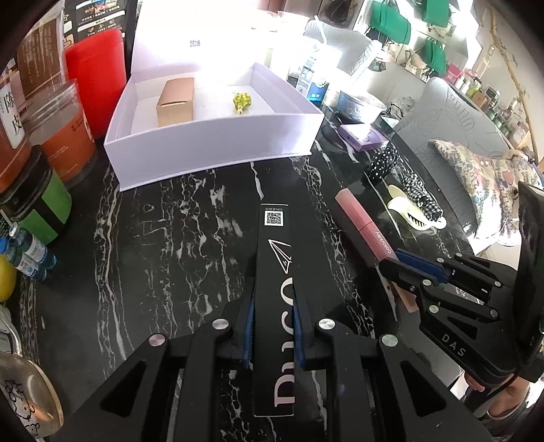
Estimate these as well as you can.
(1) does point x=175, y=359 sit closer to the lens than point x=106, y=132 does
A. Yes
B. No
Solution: A
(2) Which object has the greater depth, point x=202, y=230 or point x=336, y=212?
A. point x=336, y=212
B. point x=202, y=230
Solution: A
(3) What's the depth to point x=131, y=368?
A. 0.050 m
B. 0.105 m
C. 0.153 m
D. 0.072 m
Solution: A
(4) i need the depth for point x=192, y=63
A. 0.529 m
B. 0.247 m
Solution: B
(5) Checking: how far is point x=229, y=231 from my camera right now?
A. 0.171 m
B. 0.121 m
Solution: A
